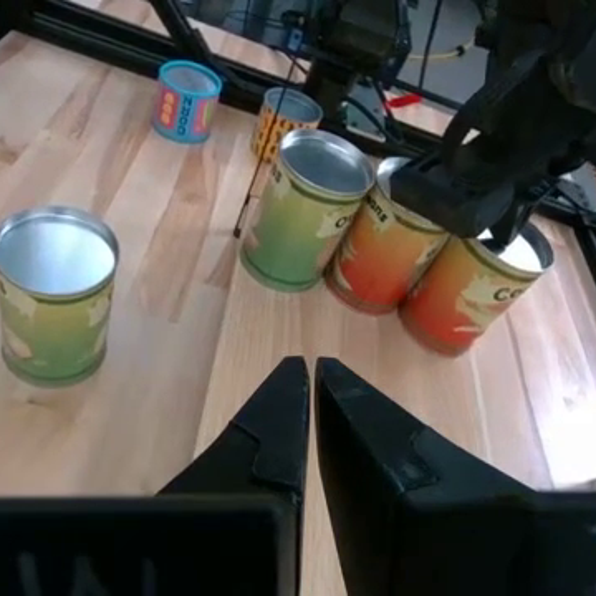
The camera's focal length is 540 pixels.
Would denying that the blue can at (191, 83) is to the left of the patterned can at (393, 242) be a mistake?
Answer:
yes
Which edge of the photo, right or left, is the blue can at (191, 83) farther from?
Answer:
right
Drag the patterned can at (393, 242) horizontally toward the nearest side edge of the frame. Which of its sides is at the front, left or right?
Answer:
right
